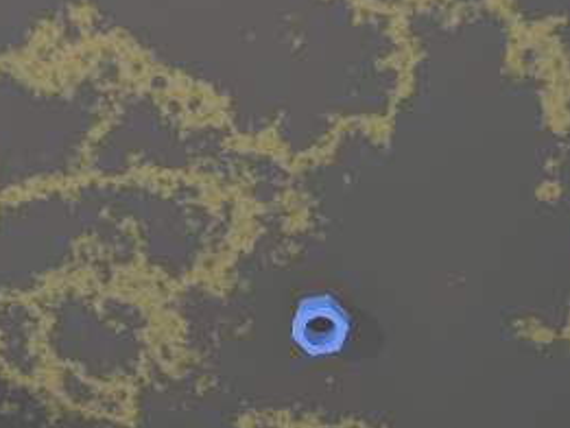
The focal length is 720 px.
Work out how far pixel (405, 53) is from the nut at (313, 337). 9.6 cm.
Kindly provide the distance between pixel (258, 5) and pixel (568, 177). 10.8 cm.
Answer this for the image: pixel (477, 398) closer to the camera than pixel (405, 53)? Reply YES or NO. NO.
Checking: how far is the nut at (313, 337) from my camera right now? 23.8 cm.
Camera distance of pixel (394, 376)? 24.7 cm.
Give me the range from the camera to pixel (568, 177). 21.8 cm.
